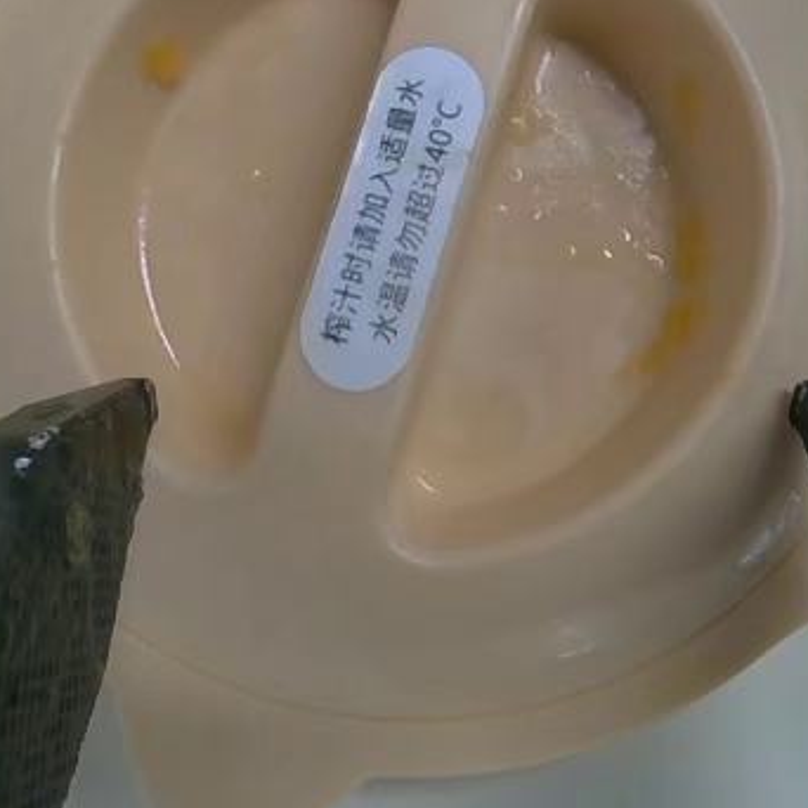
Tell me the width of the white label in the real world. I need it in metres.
~0.013m
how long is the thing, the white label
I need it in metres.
~0.040m
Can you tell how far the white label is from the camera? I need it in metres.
~0.101m
